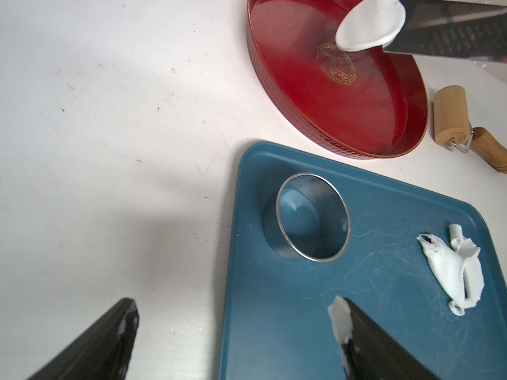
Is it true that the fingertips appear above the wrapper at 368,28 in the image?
No

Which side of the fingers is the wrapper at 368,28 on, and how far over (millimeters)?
Right: 128 millimeters

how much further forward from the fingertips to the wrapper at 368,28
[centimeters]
Roughly 18.9 centimeters

